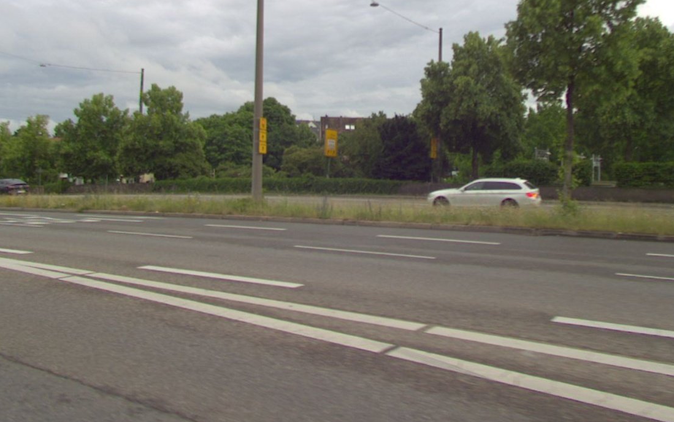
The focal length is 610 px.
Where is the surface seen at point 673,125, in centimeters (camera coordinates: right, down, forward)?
(2054, -514, 3723)

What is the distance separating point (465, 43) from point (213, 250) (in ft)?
113

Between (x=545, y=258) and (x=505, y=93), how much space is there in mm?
31019

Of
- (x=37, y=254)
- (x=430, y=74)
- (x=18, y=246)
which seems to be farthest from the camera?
(x=430, y=74)

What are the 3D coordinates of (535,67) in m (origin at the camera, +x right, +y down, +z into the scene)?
(5.92, -4.16, 17.98)

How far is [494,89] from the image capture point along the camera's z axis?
4281 centimetres

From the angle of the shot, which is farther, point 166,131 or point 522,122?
point 166,131

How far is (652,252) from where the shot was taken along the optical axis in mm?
12294

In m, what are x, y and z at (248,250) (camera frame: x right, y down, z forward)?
(-1.73, 0.73, 12.01)

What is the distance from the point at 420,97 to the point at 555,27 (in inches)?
1056

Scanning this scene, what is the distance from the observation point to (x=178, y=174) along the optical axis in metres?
52.2

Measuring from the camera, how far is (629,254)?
12.0 meters

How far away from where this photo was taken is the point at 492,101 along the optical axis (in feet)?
129

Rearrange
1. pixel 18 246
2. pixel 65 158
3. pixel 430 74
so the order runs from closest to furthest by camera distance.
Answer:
pixel 18 246 < pixel 430 74 < pixel 65 158

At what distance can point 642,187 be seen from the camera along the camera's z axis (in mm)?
35755

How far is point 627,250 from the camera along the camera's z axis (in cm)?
1237

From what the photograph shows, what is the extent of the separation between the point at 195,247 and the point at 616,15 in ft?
45.7

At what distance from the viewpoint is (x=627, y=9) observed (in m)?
17.3

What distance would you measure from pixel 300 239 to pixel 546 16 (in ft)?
29.8

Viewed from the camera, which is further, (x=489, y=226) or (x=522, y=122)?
(x=522, y=122)

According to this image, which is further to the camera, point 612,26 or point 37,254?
point 612,26

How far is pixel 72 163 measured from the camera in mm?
58540

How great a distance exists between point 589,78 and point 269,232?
32.6 ft
